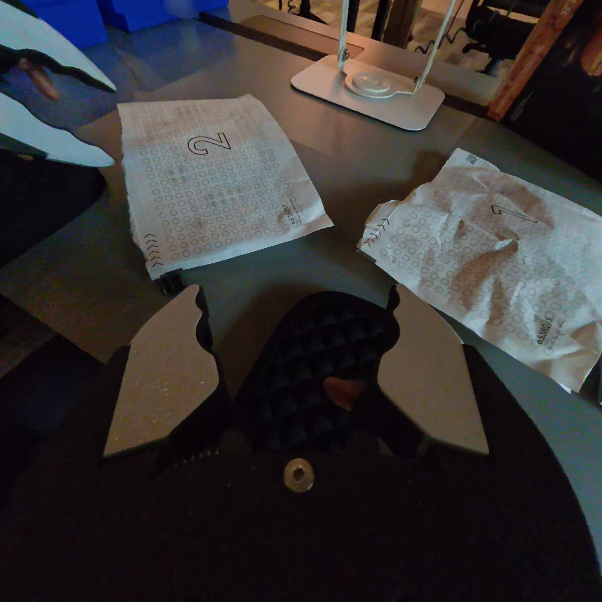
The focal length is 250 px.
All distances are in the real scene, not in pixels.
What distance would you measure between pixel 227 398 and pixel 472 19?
7.912 ft

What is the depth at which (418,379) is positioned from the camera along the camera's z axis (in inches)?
2.89

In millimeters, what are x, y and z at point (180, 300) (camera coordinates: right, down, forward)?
(-51, 0, 106)

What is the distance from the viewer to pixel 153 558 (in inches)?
1.56

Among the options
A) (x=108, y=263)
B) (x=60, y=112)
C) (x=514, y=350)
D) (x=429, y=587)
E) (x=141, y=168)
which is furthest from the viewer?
(x=60, y=112)

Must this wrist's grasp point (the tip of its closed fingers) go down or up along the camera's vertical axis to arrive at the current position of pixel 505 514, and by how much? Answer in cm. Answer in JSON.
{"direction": "down", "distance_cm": 5.1}

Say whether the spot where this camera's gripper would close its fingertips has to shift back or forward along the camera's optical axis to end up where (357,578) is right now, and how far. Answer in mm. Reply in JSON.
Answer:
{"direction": "back", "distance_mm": 105}

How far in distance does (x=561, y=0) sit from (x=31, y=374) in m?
0.72

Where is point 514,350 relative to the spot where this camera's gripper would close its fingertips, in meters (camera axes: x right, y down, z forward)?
(0.152, 0.045, 0.034)

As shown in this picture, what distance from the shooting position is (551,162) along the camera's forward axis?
351mm

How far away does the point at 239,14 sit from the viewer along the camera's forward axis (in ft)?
1.76

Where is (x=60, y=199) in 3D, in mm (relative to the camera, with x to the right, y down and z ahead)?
(-210, -89, 221)

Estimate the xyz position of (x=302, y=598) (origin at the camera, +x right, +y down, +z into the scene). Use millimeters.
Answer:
(0, 43, 36)

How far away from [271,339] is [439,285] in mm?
140

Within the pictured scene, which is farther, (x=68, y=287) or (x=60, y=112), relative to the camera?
(x=60, y=112)

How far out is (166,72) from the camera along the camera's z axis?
1.255 feet

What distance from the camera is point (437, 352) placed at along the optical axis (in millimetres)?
82

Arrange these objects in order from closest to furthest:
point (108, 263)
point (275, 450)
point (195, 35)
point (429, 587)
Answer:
point (429, 587) < point (275, 450) < point (108, 263) < point (195, 35)

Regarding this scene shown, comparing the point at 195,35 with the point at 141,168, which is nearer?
the point at 141,168

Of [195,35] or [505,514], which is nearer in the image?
[505,514]

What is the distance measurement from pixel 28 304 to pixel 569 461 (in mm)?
393

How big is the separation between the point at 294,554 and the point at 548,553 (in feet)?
0.14

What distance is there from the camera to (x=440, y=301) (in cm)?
19.6

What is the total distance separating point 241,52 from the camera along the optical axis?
44.2 cm

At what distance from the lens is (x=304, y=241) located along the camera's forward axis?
0.24 metres

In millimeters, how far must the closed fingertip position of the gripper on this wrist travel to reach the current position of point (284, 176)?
155

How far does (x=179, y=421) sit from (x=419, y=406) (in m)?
0.06
